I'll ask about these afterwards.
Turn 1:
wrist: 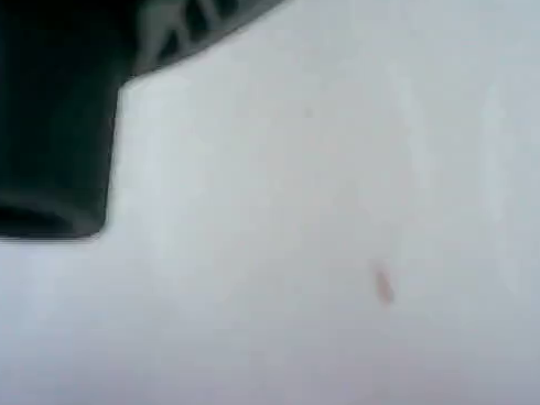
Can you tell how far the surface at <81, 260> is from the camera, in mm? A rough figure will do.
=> approx. 86 mm
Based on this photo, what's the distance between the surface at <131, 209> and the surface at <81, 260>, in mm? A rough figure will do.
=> approx. 12 mm
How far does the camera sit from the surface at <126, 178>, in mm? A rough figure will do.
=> approx. 90 mm
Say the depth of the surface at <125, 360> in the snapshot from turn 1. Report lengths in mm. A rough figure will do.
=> approx. 86 mm
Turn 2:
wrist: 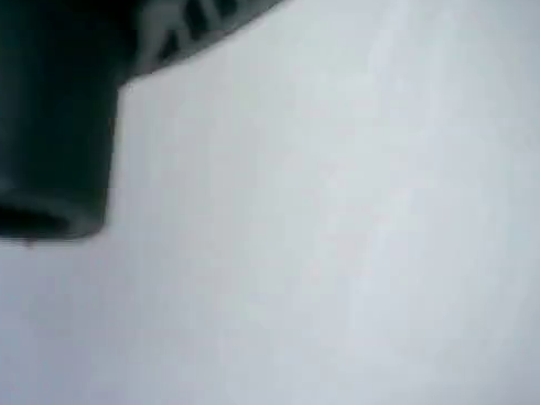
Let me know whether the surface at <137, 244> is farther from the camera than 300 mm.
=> no
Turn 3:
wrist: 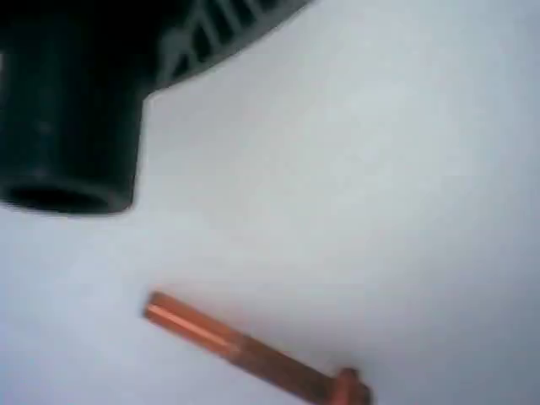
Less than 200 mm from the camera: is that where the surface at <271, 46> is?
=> yes
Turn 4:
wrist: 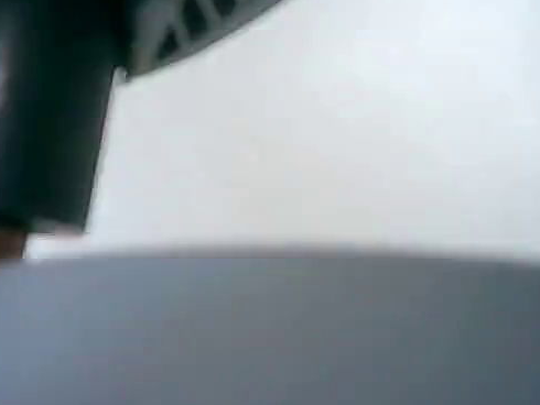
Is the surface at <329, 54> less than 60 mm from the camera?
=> no
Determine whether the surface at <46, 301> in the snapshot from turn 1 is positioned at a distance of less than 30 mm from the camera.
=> no
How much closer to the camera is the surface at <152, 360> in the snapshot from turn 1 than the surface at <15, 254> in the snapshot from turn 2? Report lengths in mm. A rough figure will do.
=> 87 mm
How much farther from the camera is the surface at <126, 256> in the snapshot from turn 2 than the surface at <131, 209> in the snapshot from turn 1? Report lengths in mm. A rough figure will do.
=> 96 mm
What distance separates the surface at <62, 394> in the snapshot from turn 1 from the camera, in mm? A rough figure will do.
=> approx. 82 mm
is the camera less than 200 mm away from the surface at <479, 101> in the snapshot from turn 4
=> yes
